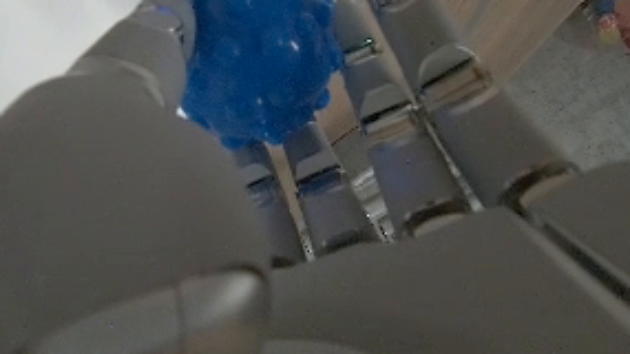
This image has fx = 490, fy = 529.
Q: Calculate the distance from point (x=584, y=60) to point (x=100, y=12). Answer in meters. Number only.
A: 1.179
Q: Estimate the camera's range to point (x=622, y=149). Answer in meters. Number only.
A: 1.109
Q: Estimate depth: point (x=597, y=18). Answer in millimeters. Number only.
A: 1043
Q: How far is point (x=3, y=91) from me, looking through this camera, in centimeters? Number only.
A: 17.0
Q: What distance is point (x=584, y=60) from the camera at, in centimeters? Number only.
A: 114.8
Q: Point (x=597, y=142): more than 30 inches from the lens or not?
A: yes
